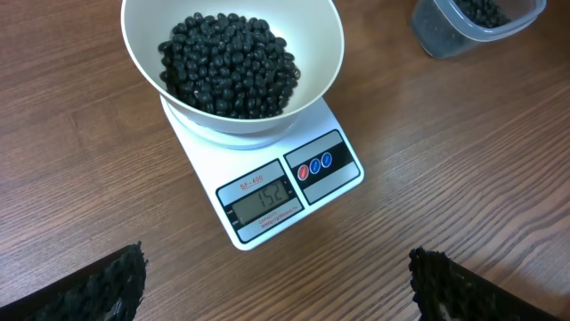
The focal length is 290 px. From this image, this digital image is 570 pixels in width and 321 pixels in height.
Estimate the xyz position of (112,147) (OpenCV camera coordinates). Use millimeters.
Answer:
(-164, -13, 271)

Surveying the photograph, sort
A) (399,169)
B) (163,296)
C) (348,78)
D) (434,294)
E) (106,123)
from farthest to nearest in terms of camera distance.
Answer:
(348,78)
(399,169)
(106,123)
(163,296)
(434,294)

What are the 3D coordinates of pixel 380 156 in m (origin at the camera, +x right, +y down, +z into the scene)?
(0.107, -0.006, 0.330)

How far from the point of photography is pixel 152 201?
265 millimetres

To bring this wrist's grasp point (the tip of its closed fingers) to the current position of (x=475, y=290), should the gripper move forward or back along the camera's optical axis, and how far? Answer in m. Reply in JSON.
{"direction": "back", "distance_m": 0.025}

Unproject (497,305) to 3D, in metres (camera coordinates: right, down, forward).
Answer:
(0.046, 0.032, 0.063)

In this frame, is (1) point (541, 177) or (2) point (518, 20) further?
(1) point (541, 177)

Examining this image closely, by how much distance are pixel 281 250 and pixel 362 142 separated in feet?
0.494

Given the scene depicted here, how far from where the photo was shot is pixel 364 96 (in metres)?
0.350

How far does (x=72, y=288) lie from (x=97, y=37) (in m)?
0.320

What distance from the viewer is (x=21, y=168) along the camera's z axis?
0.250 meters

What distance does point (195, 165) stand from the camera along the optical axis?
25.9cm

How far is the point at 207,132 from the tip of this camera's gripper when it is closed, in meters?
0.185

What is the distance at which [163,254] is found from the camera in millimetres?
254

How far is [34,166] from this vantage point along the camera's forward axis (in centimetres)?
25.2

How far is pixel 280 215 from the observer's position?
0.269 m

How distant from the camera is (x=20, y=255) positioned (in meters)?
0.232

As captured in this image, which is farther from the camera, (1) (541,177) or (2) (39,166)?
(1) (541,177)

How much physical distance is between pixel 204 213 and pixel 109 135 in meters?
0.117

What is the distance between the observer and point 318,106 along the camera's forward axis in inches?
11.99

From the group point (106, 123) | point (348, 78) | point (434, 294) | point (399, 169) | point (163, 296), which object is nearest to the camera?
point (434, 294)

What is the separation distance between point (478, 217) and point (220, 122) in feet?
1.038

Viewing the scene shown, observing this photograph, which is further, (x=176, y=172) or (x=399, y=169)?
(x=399, y=169)

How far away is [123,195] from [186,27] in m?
0.165

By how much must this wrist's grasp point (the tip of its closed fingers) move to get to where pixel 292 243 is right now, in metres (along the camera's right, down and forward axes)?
(0.006, 0.046, 0.186)

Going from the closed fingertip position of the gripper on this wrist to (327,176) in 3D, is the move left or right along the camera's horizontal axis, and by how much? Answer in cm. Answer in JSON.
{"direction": "right", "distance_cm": 4.1}

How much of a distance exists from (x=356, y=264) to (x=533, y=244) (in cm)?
23.2
